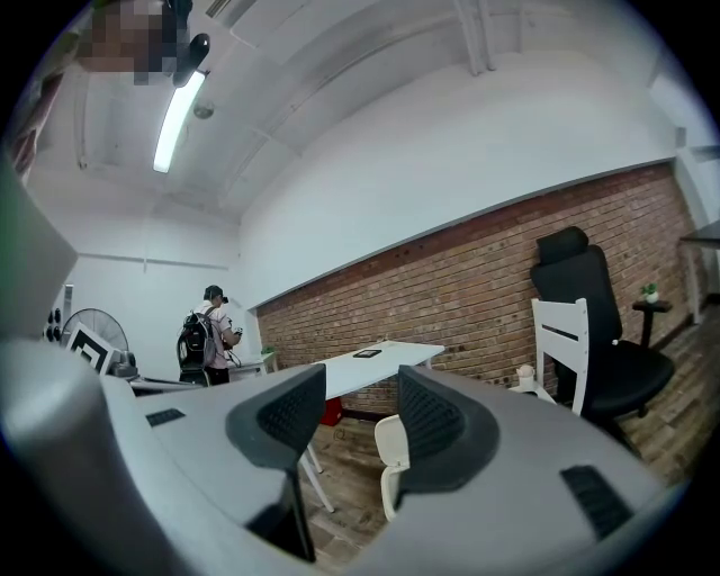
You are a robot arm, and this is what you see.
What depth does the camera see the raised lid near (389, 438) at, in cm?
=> Somewhere near 45.7 centimetres.
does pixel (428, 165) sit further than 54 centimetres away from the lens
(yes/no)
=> Yes
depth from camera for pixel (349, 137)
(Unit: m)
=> The depth is 1.388 metres.
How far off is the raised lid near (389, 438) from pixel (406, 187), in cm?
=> 140.9 centimetres
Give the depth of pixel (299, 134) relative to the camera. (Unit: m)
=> Close to 1.529 metres.
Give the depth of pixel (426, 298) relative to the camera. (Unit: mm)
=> 1146 millimetres, roughly.
